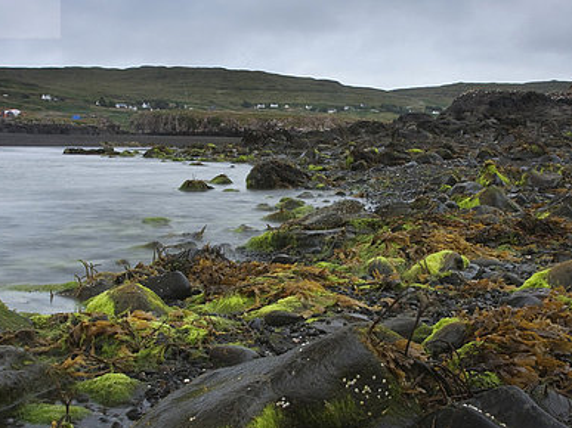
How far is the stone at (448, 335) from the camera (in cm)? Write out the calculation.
Edge pixels: (463, 320), (432, 355)
Real size ≈ 30.1 cm
Apparent size = √((463 - 432)² + (355 - 320)²) = 47 px
Focal length ≈ 580 px
Distance = focal length × real size / apparent size = 580 × 30.1 / 47 = 371.4 cm
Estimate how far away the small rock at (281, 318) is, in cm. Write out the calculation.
Edge pixels: (263, 318), (304, 318)
Real size ≈ 34.7 cm
Apparent size = 304 - 263 = 41 px
Distance = focal length × real size / apparent size = 580 × 34.7 / 41 = 490.9 cm
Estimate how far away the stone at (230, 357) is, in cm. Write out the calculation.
Edge pixels: (208, 357), (258, 353)
Real size ≈ 34.8 cm
Apparent size = √((258 - 208)² + (357 - 353)²) = 50 px
Distance = focal length × real size / apparent size = 580 × 34.8 / 50 = 403.7 cm
